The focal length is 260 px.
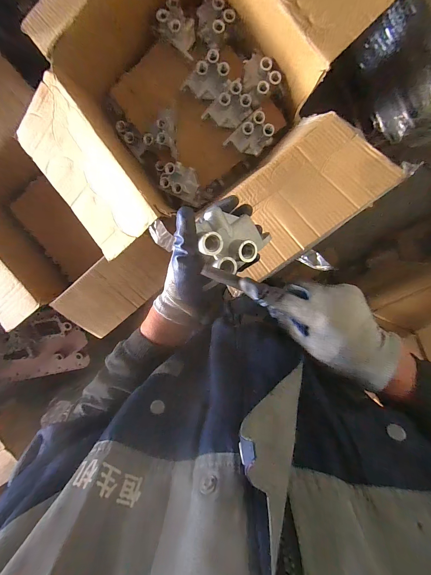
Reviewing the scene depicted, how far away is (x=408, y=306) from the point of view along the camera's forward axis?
873 mm

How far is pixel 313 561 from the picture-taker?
0.480ft

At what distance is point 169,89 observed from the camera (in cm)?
67.5

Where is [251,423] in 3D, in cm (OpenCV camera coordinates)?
(2.7, 10.3, 19.4)

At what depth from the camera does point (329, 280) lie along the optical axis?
1205 millimetres

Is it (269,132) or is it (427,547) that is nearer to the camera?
(427,547)

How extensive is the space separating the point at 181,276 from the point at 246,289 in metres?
0.080

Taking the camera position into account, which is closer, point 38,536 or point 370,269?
point 38,536

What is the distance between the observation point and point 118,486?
0.196 metres

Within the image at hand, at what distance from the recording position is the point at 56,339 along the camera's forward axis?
3.528 feet

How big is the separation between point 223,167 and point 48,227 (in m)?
0.704

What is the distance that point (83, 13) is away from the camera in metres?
0.511

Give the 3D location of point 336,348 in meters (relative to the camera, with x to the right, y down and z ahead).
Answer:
(0.123, 0.062, 0.260)

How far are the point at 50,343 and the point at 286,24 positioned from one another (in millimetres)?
1257

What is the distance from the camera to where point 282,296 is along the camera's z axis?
284mm

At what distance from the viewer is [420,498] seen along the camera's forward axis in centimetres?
18.5

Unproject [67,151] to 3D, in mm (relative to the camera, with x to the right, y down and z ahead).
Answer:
(-331, -303, 573)

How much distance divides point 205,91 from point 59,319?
0.952 meters

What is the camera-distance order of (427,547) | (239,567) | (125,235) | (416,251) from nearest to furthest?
(239,567)
(427,547)
(125,235)
(416,251)

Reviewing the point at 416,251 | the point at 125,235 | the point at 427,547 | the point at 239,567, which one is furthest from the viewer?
the point at 416,251

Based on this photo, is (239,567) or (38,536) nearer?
(239,567)

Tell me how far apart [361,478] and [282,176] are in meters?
0.492

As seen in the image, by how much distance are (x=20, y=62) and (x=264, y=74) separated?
80.2 centimetres
